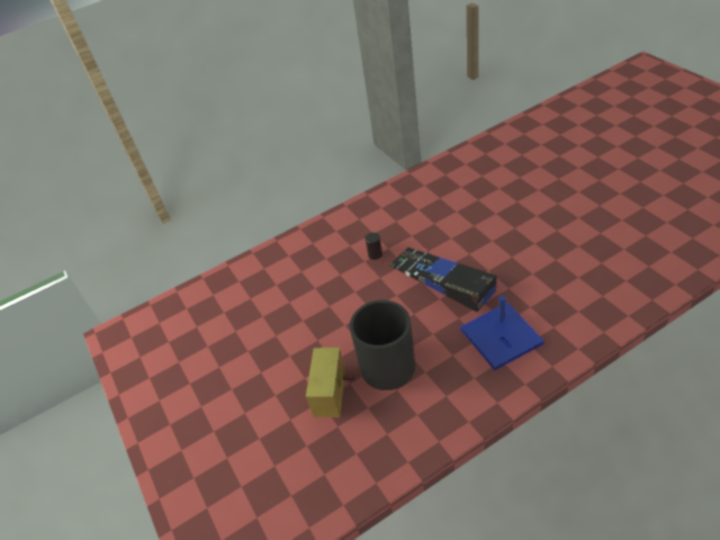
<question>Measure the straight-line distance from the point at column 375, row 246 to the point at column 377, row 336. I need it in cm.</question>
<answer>18.2 cm.</answer>
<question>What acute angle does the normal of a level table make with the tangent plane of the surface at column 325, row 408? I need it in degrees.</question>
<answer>0°.</answer>
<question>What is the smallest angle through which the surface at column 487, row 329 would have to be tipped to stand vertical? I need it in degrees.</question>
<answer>90°.</answer>
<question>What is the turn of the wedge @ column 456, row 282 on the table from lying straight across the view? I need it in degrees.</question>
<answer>42°.</answer>
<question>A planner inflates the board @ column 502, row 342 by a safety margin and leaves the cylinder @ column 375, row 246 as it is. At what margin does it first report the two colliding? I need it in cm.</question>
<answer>19.9 cm.</answer>
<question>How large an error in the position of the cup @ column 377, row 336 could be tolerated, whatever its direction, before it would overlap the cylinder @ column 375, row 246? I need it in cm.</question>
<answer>17.6 cm.</answer>
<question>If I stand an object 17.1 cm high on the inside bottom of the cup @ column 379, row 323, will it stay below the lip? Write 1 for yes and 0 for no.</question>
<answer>0</answer>
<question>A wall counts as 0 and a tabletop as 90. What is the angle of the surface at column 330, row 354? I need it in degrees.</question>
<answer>90°.</answer>
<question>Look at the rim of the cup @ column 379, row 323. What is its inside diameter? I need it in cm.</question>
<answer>7.2 cm.</answer>
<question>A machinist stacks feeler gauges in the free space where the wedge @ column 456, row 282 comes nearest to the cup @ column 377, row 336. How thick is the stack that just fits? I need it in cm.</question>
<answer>11.5 cm.</answer>
